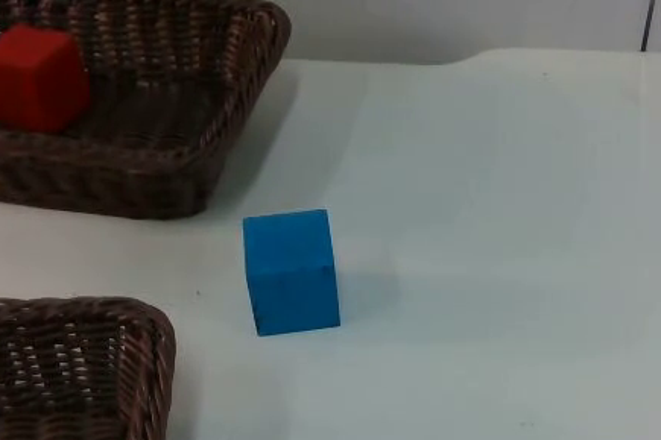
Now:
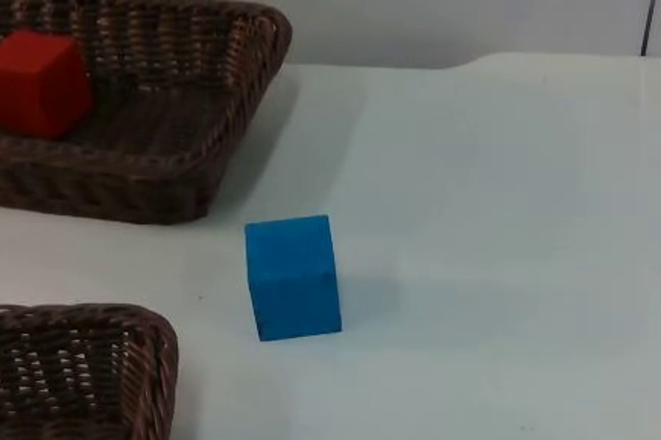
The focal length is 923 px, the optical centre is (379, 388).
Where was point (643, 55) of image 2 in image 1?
[643, 51]
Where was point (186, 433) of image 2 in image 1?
[183, 427]
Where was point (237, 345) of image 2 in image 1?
[235, 339]
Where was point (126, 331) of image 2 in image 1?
[123, 324]
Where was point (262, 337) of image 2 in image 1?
[259, 332]
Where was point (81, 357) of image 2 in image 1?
[77, 351]
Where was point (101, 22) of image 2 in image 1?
[99, 17]
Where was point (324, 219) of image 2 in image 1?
[323, 213]
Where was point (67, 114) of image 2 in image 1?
[65, 109]
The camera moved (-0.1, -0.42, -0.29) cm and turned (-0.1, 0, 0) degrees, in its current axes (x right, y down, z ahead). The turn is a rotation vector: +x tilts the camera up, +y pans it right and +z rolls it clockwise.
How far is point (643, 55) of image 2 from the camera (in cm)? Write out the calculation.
Same point in image 1: (643, 51)
Lens distortion: small
Without the rotation = (643, 51) rotated by (0.1, 0, 0) degrees = (643, 49)
Shift in y = 49 - 55 = -6 px, too small to triangulate
Depth ≈ 71.5 cm
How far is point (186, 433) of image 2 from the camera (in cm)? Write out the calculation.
Same point in image 1: (183, 427)
Lens distortion: small
Without the rotation = (183, 427) rotated by (0.1, 0, 0) degrees = (183, 425)
Shift in y = 425 - 433 = -8 px, too small to triangulate
Depth ≈ 49.7 cm
